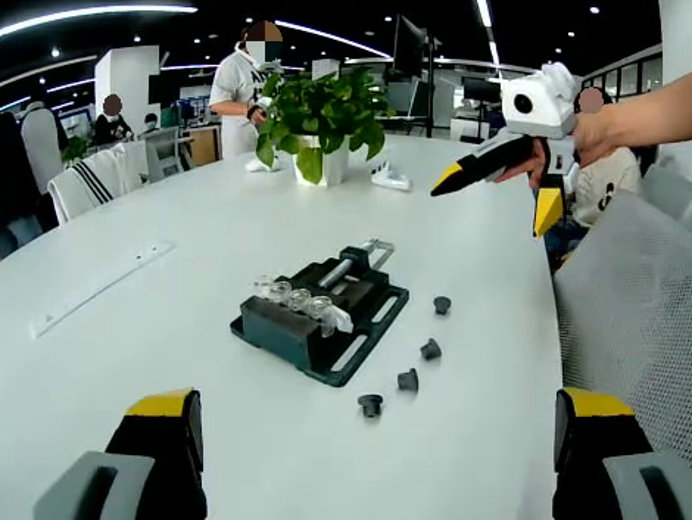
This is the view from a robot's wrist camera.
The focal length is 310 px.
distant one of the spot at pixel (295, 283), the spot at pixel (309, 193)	the spot at pixel (309, 193)
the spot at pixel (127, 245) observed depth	20 inches
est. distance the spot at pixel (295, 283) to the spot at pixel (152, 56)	251 inches
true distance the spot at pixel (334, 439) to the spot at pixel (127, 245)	21 inches
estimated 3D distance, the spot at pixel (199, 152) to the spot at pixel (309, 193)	173 inches
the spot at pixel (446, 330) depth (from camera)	12 inches
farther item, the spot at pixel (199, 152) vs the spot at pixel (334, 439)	the spot at pixel (199, 152)
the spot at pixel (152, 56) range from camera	157 inches
